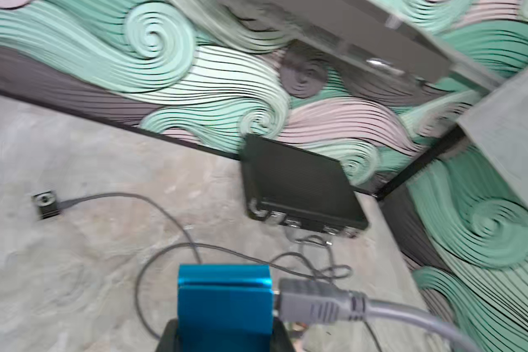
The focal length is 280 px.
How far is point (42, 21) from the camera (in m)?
0.486
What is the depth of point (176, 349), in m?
0.080
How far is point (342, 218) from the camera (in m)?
0.622
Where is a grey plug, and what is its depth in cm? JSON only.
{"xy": [311, 301], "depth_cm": 9.4}
